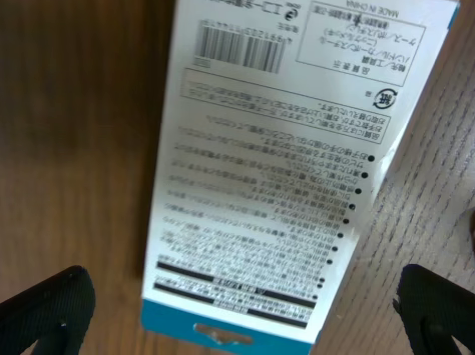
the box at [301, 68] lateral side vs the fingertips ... right
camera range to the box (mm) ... 99
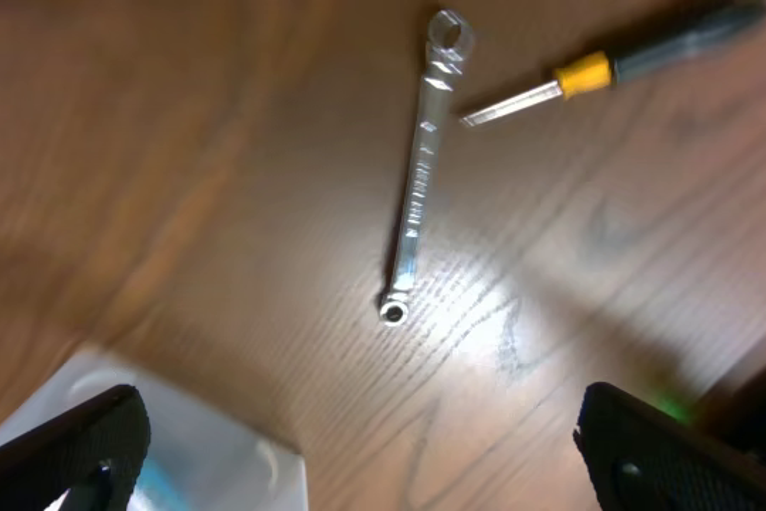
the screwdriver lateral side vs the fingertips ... right
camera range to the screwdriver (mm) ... 225
